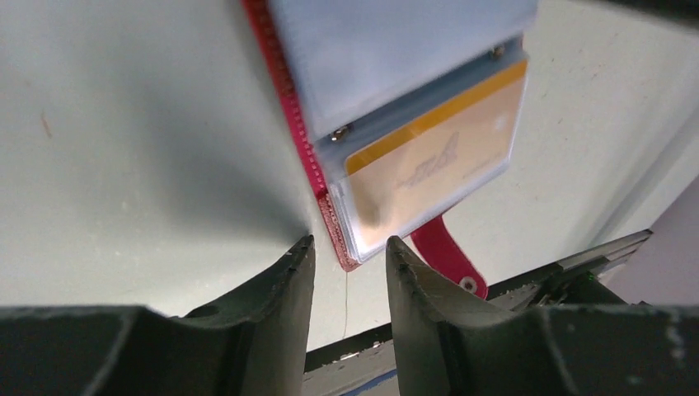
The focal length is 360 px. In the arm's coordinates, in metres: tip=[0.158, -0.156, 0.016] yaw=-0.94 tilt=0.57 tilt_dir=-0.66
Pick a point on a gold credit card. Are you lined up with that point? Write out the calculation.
Gold credit card: pixel (414, 168)
Going straight down, the gripper lands at: (348, 243)
Offset right in the picture ≈ 0.030 m
Offset up in the picture ≈ 0.029 m
Picture right, in the arm's axes = (cos(yaw), sin(yaw)) = (cos(-0.94), sin(-0.94)) = (0.590, -0.808)
Picture up, in the arm's axes = (-sin(yaw), cos(yaw)) = (0.808, 0.590)
Move = offset right × picture right + offset up × picture up = 0.030 × (0.590, -0.808) + 0.029 × (0.808, 0.590) = (0.041, -0.007) m
Target = tip + move = (0.158, -0.156) + (0.041, -0.007) = (0.199, -0.163) m
Distance to move = √(0.041² + (-0.007)²) = 0.042 m
Lined up (within 0.02 m)? 0.042 ≥ 0.02, so no
